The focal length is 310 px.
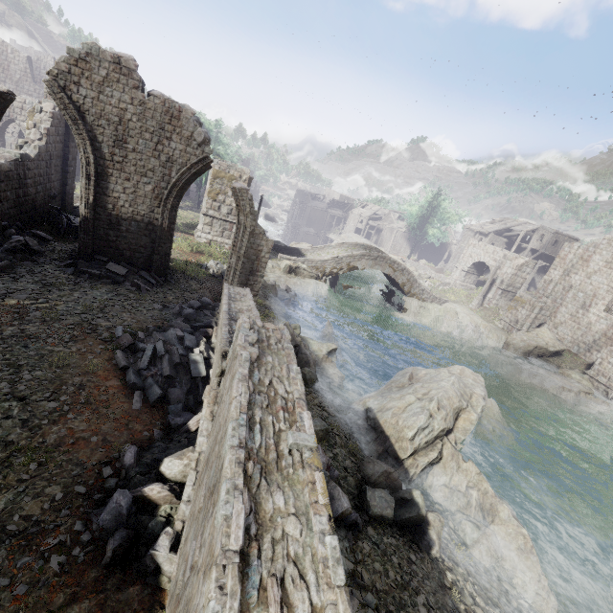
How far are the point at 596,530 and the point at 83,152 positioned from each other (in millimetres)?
23633

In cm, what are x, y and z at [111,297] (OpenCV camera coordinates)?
(-685, -32, 1077)

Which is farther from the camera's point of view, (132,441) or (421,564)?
(421,564)

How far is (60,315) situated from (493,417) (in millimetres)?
18101

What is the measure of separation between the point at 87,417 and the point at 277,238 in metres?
49.2

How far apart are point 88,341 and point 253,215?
26.7 feet

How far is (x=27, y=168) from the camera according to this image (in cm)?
1476

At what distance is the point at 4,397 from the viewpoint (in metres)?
5.67

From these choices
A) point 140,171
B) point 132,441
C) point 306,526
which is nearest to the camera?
point 306,526

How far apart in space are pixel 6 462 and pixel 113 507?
1.89m

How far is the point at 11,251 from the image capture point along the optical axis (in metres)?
11.4

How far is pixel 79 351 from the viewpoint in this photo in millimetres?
7578

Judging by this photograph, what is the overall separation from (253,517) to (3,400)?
616 cm

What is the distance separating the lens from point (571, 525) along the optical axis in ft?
37.9

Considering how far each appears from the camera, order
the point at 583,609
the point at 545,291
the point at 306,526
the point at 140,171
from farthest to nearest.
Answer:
1. the point at 545,291
2. the point at 140,171
3. the point at 583,609
4. the point at 306,526

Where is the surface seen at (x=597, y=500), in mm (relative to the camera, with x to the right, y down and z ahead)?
(12545, 8370, 13227)

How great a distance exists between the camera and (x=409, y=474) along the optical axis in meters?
9.02

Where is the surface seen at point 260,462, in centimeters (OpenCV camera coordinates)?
(-40, 135, 265)

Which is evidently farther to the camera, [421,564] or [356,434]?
[356,434]

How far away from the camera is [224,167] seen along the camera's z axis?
71.2 ft

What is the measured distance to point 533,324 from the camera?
94.7 ft

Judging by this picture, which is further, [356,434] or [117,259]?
[117,259]

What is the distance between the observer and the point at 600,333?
982 inches
